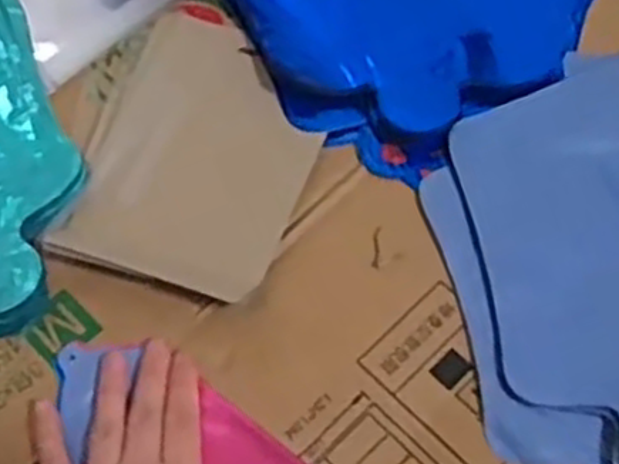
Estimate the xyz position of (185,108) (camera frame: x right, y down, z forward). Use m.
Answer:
(-0.071, -0.070, 0.552)

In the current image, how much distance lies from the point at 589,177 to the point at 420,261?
0.106 meters

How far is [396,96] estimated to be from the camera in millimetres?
541

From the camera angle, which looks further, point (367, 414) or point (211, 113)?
point (211, 113)

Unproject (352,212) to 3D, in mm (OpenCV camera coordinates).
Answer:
(24, -10, 525)

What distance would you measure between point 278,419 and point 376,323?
73mm

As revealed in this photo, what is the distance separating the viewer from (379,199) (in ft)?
1.726

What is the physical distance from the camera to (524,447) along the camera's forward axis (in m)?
0.468

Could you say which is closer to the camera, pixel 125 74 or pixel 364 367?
pixel 364 367

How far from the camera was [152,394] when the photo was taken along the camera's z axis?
47.1 centimetres

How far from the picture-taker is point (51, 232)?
1.669ft

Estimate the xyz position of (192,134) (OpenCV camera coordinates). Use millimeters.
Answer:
(-66, -55, 544)

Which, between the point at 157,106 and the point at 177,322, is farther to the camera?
the point at 157,106

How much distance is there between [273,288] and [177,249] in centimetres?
5.7

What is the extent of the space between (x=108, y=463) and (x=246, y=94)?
0.226m

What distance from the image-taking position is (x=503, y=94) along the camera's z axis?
1.820 feet

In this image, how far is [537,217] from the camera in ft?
1.686

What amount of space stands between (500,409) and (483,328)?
44 mm

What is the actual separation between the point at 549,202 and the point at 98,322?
251 mm

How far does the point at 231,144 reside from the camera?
0.542m

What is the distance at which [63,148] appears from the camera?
21.05 inches
